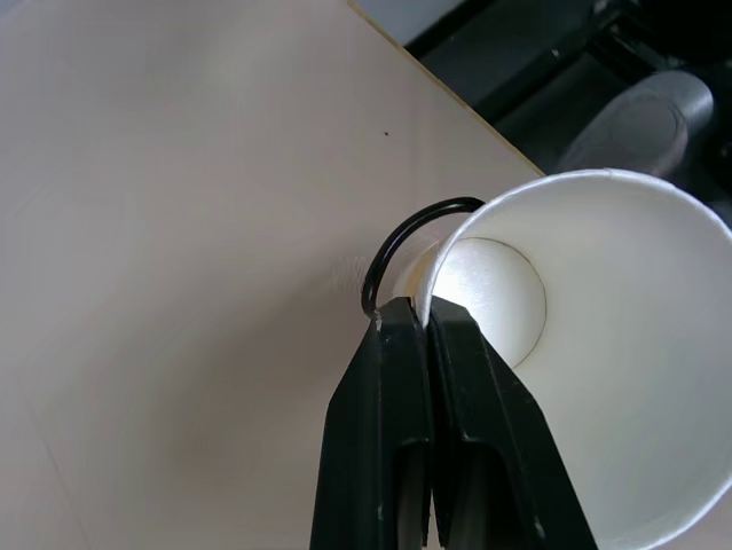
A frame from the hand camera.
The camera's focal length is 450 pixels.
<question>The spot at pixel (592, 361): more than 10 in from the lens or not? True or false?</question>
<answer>False</answer>
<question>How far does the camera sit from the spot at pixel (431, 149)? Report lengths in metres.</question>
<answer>0.310 m</answer>
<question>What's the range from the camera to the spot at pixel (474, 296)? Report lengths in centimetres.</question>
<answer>14.6 cm</answer>
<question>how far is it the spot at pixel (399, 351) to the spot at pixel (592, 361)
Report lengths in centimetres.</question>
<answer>8.9 cm</answer>
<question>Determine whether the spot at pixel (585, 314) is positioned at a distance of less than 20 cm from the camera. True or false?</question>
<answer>True</answer>
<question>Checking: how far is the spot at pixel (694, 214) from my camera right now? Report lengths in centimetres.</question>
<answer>8.1 cm</answer>
